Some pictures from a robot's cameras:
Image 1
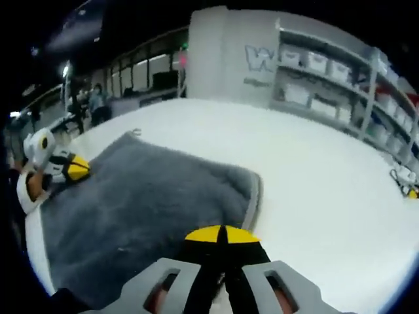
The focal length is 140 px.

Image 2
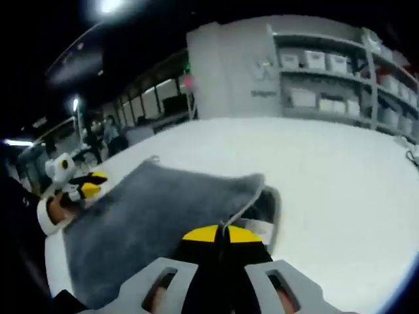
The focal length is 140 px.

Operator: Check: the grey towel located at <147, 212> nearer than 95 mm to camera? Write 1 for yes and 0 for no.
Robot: 0
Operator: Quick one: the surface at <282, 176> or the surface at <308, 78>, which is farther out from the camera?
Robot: surface at <308, 78>
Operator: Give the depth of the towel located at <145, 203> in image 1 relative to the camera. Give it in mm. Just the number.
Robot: 157
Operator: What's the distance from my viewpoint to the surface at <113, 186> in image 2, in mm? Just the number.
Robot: 308
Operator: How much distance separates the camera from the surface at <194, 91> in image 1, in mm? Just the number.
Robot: 2781
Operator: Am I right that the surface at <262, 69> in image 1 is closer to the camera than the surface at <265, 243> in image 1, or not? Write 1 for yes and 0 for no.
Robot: 0
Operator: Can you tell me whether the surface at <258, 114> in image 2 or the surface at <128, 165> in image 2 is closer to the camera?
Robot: surface at <128, 165> in image 2
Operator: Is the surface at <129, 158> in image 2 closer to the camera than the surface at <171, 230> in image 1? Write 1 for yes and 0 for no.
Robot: 0
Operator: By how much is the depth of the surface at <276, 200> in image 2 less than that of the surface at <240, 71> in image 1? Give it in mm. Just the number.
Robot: 2145
